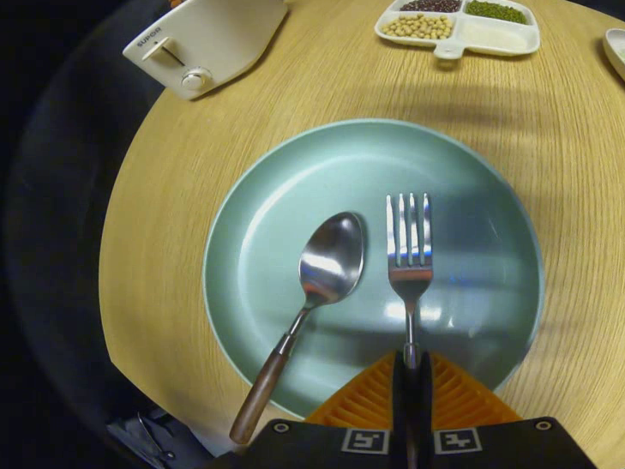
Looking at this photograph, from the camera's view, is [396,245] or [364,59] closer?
[396,245]

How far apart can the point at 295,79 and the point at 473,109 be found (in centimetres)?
18.3

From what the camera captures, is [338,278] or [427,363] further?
[338,278]

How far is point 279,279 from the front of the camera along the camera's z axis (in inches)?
7.81

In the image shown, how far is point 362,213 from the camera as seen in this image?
0.178 meters

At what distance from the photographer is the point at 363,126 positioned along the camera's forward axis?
164mm

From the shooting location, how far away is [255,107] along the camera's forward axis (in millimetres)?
268

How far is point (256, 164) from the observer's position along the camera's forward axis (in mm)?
193

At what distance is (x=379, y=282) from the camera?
16.7 cm

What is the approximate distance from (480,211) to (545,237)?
52 millimetres

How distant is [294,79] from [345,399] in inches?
12.01

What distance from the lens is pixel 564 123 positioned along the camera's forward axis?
0.133 metres

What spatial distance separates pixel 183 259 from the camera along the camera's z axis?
272mm

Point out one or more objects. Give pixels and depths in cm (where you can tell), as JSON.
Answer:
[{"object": "cream toaster", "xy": [205, 34]}, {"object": "spoon", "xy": [324, 270], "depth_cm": 17.5}, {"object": "metal fork", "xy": [409, 253], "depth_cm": 14.9}, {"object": "pale green plate", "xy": [491, 206], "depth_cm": 13.3}]

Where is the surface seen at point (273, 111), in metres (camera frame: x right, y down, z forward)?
(-0.048, -0.135, 0.253)

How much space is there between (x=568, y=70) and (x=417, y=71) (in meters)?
0.149

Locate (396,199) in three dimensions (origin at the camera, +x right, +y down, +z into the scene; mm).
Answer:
(50, -25, 164)

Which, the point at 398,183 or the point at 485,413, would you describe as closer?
the point at 485,413
